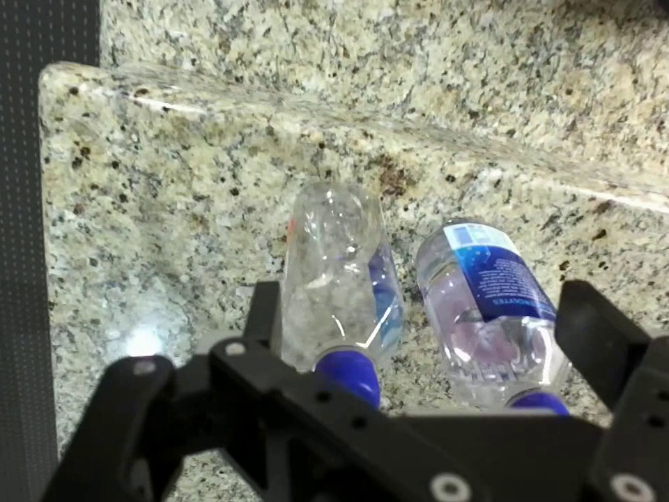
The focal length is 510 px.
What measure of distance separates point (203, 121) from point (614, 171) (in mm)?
356

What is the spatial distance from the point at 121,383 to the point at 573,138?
47.9cm

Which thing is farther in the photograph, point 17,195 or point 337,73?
point 17,195

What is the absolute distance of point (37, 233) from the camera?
56.92 inches

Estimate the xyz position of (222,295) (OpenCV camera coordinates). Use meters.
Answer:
(-0.090, 0.036, 0.409)

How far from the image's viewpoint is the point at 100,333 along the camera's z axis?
422 mm

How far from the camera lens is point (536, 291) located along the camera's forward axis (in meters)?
0.30

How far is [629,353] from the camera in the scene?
0.416 ft

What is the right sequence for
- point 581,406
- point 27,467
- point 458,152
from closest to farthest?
1. point 458,152
2. point 581,406
3. point 27,467

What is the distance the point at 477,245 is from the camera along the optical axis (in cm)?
33.9

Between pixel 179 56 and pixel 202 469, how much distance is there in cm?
39.6

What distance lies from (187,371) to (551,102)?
444 mm

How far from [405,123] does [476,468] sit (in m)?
0.38

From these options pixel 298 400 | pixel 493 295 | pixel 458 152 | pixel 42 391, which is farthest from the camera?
pixel 42 391

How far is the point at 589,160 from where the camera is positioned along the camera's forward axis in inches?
19.30

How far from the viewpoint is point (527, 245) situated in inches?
15.69

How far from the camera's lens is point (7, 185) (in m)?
1.37

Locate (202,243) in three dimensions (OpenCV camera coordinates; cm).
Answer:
(-10.0, -0.6, 38.4)

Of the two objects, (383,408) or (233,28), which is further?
(383,408)

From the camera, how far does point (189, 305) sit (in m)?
0.41

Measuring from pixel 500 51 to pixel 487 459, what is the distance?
421 millimetres

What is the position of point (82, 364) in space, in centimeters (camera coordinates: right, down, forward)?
(-21.8, 9.8, 43.8)

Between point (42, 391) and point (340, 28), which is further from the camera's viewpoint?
point (42, 391)
